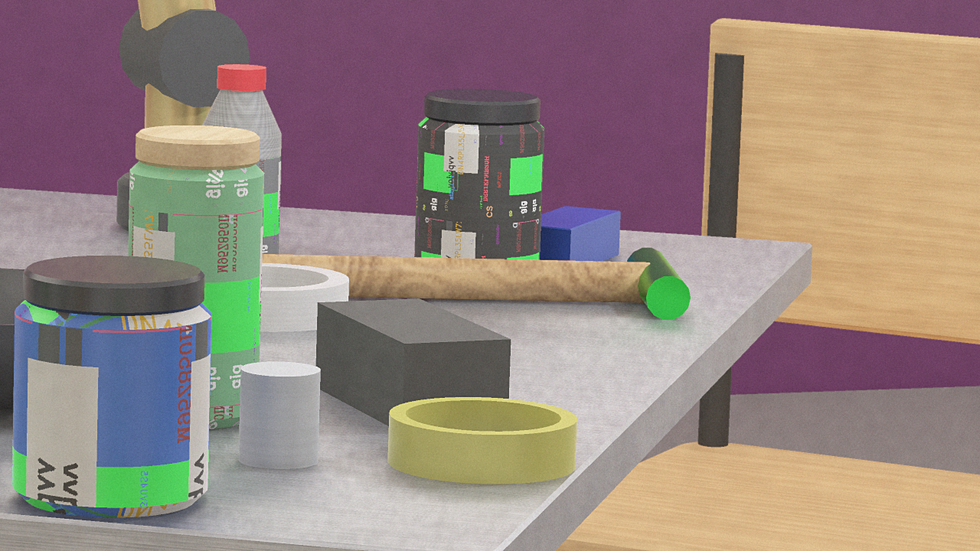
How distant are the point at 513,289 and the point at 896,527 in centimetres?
94.9

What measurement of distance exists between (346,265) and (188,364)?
59.3 cm

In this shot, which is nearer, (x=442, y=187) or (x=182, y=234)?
(x=182, y=234)

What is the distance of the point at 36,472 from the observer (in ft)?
5.647

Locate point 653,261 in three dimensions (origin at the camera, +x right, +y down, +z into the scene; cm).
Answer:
(10.0, -0.9, 233.5)

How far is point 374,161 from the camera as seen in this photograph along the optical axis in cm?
589.4

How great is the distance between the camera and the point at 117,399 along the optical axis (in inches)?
67.10

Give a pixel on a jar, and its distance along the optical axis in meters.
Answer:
(112, 386), 1.703 meters

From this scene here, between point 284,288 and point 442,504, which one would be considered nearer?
point 442,504

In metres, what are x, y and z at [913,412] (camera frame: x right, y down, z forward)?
(0.673, 0.219, 6.066)

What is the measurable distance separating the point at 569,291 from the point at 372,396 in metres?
0.379

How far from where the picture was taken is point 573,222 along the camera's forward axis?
2.460 metres

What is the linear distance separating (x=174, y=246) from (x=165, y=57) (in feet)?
2.070

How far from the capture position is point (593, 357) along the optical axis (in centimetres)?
215.3

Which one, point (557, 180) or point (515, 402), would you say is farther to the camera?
point (557, 180)

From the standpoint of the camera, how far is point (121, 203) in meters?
2.554

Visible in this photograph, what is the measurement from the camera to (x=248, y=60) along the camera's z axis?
2541 mm

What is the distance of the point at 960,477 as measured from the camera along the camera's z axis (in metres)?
3.395

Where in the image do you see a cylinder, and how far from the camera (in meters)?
[279,415], 1.828 meters
